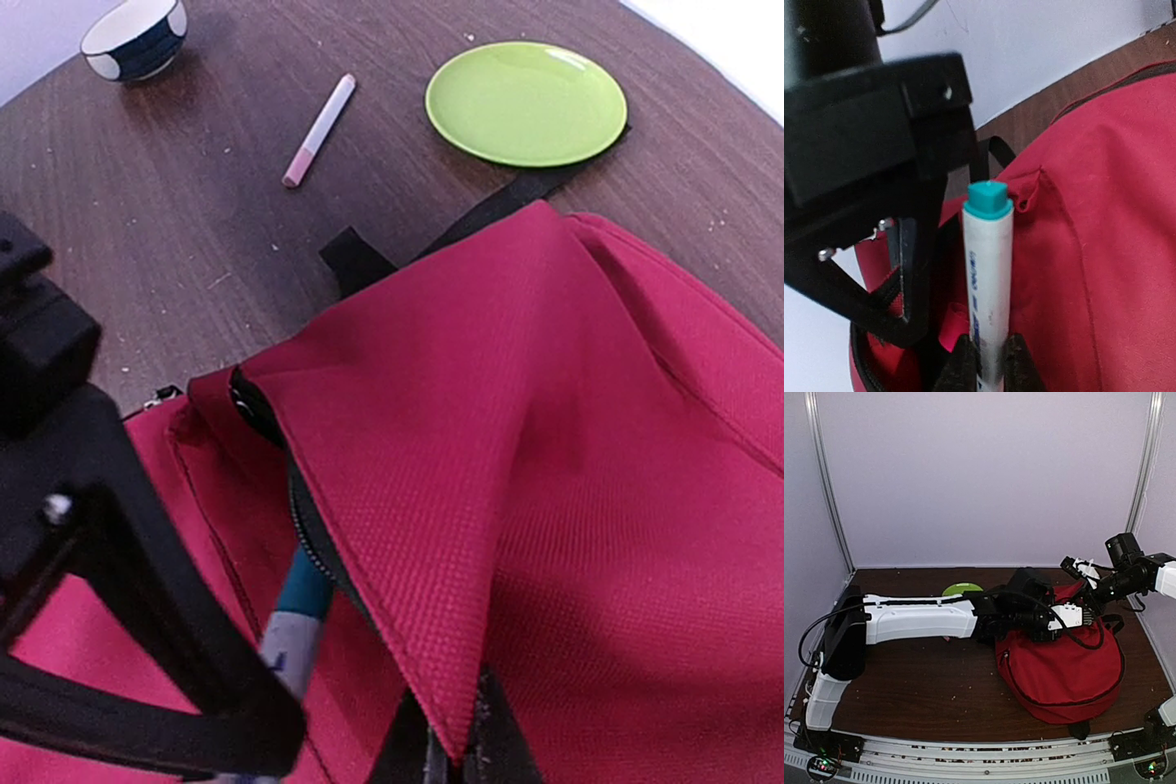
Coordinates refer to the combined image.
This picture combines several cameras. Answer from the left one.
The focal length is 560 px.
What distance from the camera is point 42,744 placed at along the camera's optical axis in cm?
7.5

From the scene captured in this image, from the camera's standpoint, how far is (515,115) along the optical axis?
1.219ft

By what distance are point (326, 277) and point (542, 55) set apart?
26.3cm

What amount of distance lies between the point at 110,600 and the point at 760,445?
0.215m

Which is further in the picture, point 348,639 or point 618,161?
point 618,161

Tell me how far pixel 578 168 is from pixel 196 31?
45.3cm

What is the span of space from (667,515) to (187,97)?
1.696ft

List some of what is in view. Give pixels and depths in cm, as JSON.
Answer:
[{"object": "green plate", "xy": [528, 103], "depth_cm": 37.5}, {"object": "pink pen", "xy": [319, 128], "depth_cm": 39.5}, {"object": "bowl", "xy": [138, 35], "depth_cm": 41.5}]

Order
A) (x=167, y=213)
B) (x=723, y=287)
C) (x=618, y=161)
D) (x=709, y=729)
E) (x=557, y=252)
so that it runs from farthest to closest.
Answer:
1. (x=167, y=213)
2. (x=618, y=161)
3. (x=723, y=287)
4. (x=557, y=252)
5. (x=709, y=729)

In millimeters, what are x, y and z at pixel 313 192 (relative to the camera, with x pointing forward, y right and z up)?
(377, -57, 142)

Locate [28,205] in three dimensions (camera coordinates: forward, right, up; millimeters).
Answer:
(438, -355, 177)

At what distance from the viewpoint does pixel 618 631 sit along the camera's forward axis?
0.440 ft

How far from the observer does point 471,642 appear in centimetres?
7.3

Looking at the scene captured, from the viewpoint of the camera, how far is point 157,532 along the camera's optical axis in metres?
0.098

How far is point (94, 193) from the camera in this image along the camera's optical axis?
1.384 ft

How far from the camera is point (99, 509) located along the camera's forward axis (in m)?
0.097

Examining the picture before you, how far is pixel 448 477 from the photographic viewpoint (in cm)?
9.1
